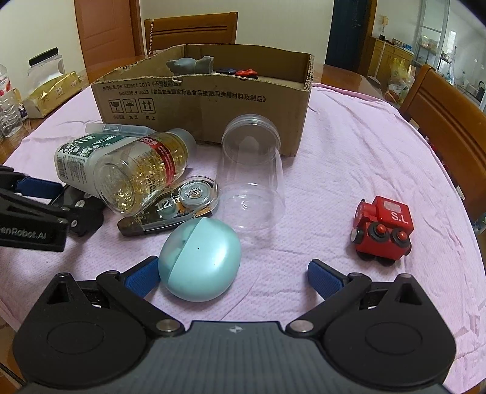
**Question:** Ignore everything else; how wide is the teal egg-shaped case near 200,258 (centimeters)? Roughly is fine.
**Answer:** 5 cm

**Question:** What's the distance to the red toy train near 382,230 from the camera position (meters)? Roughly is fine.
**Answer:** 0.14 m

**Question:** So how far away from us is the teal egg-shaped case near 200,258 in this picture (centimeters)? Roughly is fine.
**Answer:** 12 cm

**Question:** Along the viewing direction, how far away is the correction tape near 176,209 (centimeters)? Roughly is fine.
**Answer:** 17 cm

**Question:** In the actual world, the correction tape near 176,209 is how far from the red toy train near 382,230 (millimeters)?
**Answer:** 154 mm

